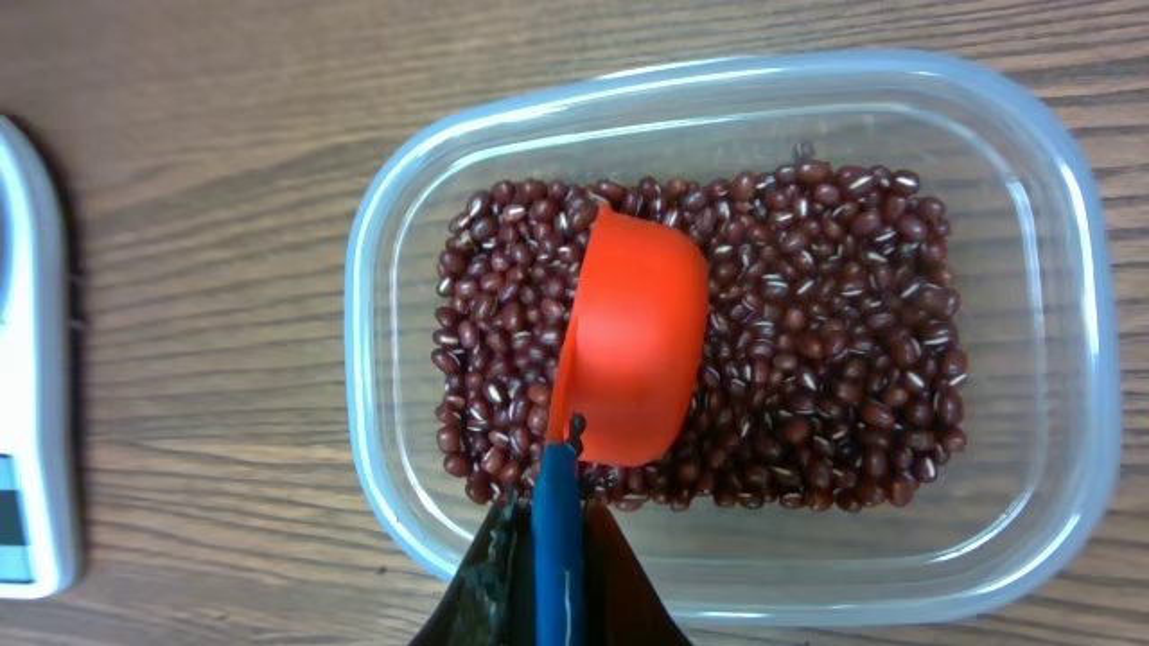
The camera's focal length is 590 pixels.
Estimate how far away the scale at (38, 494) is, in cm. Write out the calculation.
Actual span ≈ 18.3 cm
Opposite edges: (39, 160), (39, 596)
Span in the image = 596 - 160 = 436 px
Distance from the camera = focal length · actual span / span in the image = 590 · 18.3 / 436 = 24.8 cm
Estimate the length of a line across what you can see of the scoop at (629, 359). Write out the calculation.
Actual span ≈ 5.7 cm
Opposite edges: (605, 462), (662, 226)
Span in the image = √((662 - 605)² + (462 - 226)²) = 243 px
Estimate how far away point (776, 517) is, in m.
0.185
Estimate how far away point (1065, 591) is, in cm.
16.7
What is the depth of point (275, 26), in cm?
23.7
